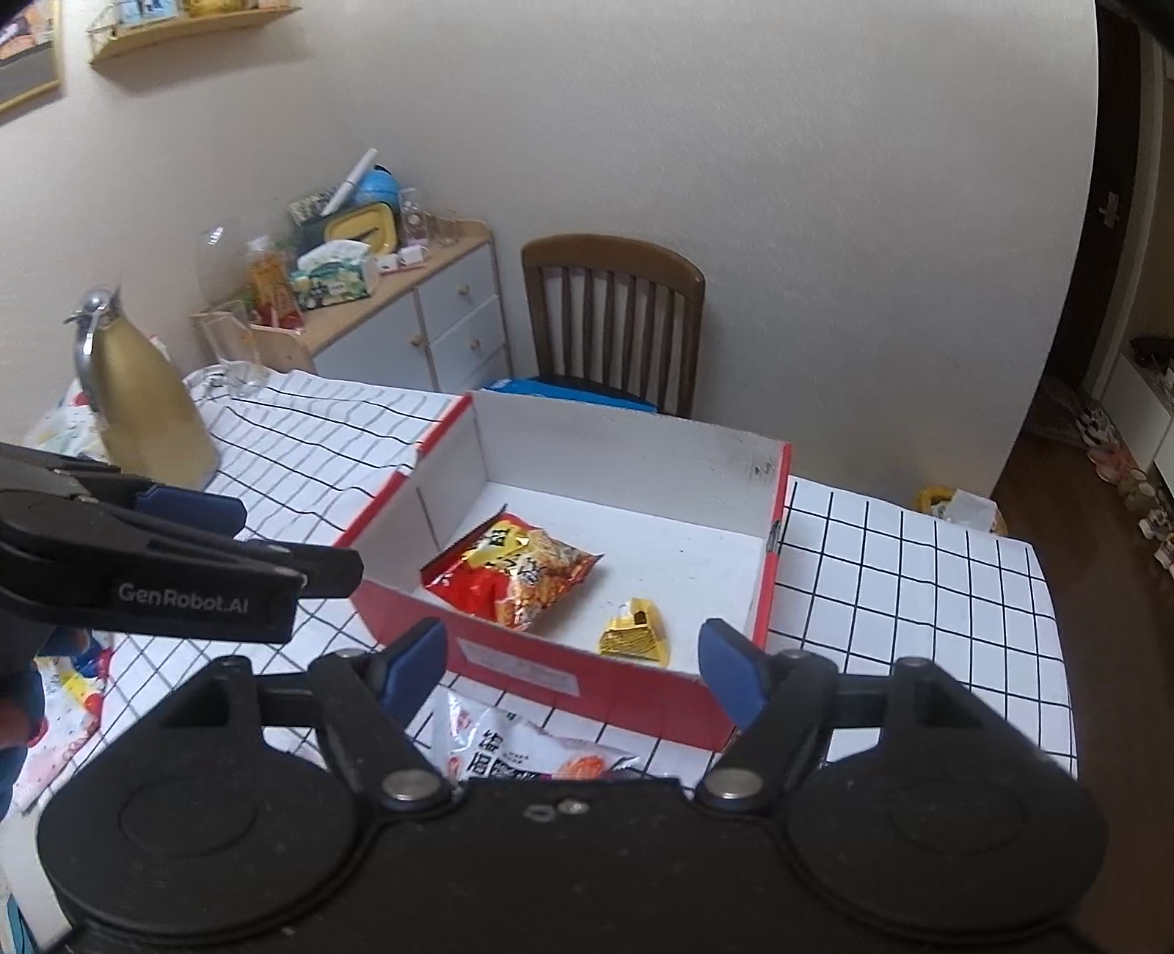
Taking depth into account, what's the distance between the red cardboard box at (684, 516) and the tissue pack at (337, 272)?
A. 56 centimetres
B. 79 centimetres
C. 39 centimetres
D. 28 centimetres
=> B
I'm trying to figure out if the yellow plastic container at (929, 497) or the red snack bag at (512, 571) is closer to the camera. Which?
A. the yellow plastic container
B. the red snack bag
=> B
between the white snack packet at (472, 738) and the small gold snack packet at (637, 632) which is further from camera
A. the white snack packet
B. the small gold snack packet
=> B
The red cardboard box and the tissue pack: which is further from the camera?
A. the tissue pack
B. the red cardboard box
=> A
